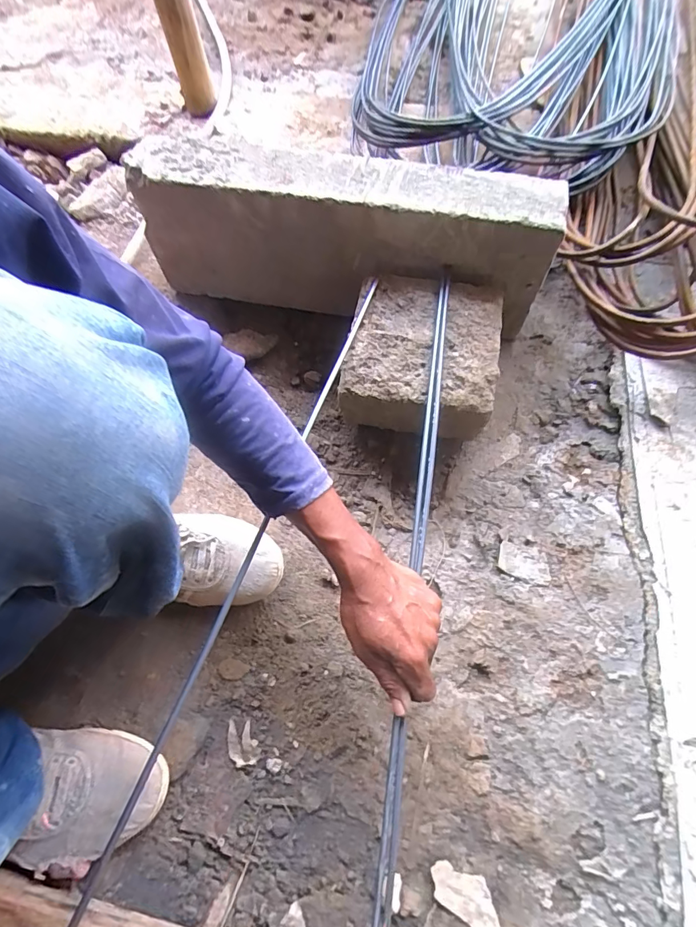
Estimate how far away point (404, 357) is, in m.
0.562
